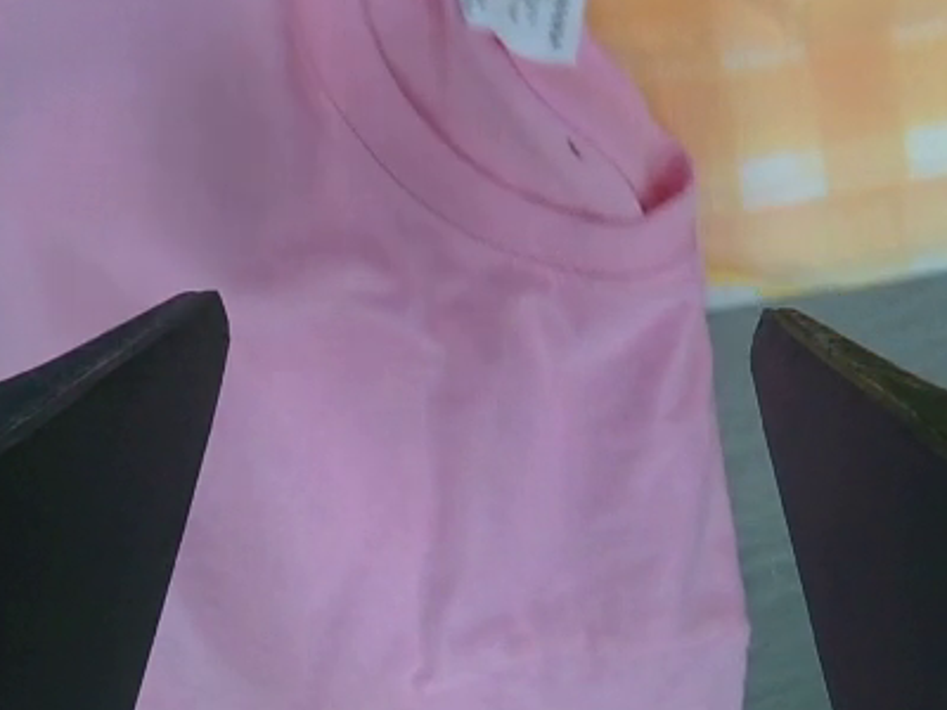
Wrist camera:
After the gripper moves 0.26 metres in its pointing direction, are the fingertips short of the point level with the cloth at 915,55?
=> No
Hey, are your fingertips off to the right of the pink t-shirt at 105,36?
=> Yes
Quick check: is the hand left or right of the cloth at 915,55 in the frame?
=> Left
